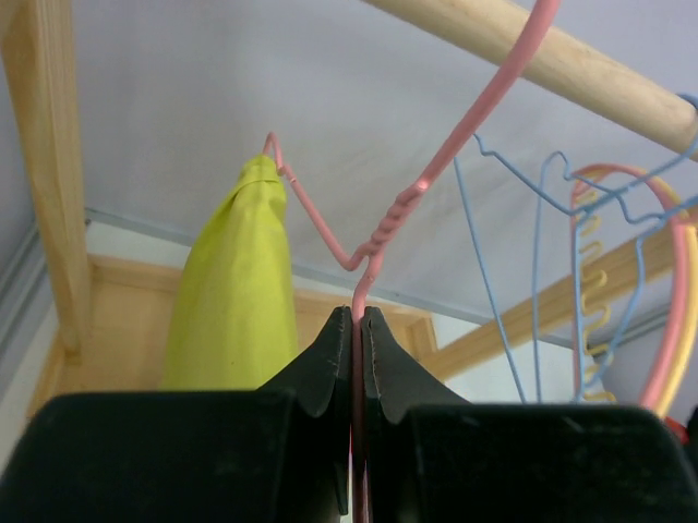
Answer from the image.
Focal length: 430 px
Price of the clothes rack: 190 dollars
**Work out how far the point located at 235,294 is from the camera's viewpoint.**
25.3 centimeters

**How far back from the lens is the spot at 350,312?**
13.6 centimeters

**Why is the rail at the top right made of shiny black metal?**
It isn't; it's pale wood.

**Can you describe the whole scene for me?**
A dark gripper holds the stem of a pink hanger, which has a yellow-green piece of fabric on one of its ends. To the right, blue, pink and yellow hangers hang near a round wooden rail. Pale wooden posts and a plain light grey surface are behind them.

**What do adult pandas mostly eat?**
Adult giant pandas mostly eat bamboo.

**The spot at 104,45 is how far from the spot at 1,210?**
26.2 centimeters

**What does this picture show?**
It shows a black gripper grasping a pink hanger with yellow-green fabric on it, beside a wooden rack with more colourful hangers.

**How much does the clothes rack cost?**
The clothes rack costs 190 dollars.

